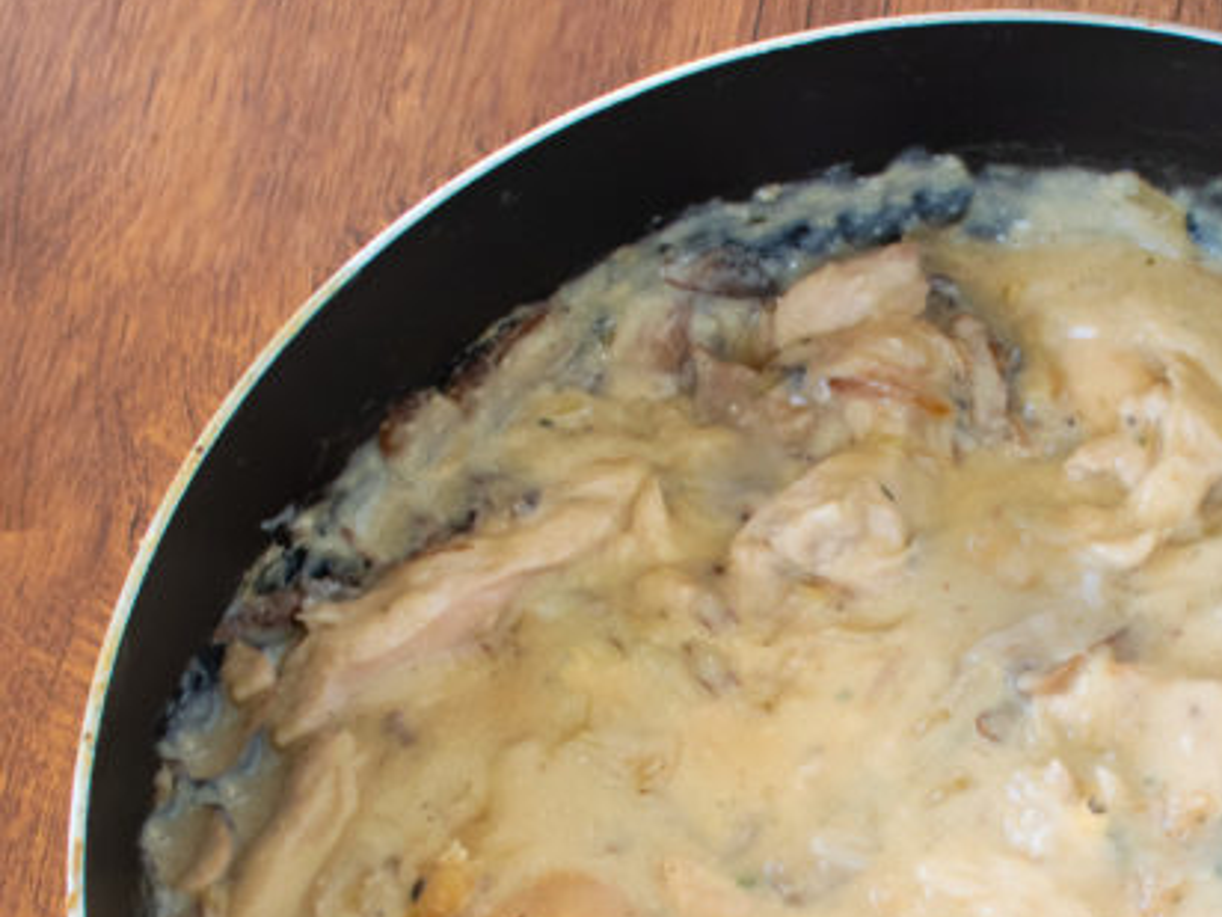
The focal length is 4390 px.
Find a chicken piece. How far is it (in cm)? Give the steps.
Position in the image: (458, 597)
Edge pixels: (277, 698), (654, 482)
Apparent size = sqrt((654 - 277)^2 + (698 - 482)^2) = 434 px
True size: about 6.9 cm
Depth = focal length * true size / apparent size = 4390 * 6.9 / 434 = 69.8 cm
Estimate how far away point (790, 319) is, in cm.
71.7
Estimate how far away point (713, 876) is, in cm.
67.9
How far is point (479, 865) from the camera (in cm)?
67.8
